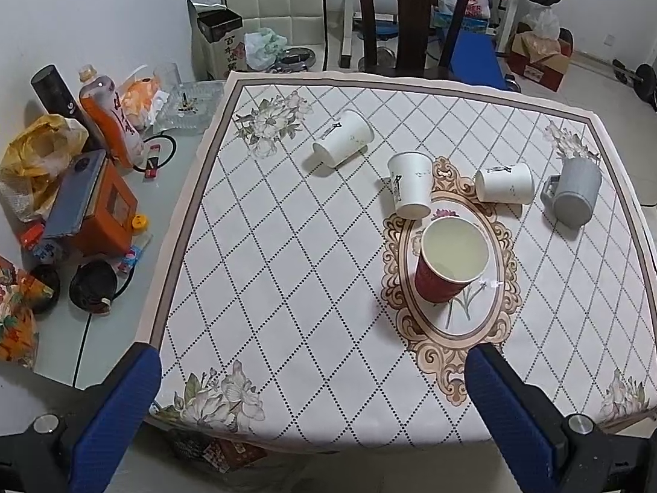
the white paper cup at <409, 193> width, estimated - 2.5 in.
farther one between the grey mug at <575, 191> and the side ledge at <167, 206> - The side ledge.
the white paper cup at <409, 193> span - 4.1 in.
deeper object, the dark wooden chair at <414, 3> vs the white paper cup at <409, 193> - The dark wooden chair.
measured distance the patterned tablecloth at <284, 262> to the grey mug at <575, 191> - 19.1 in.
depth of the red paper cup at <450, 263> - 16.0 in.
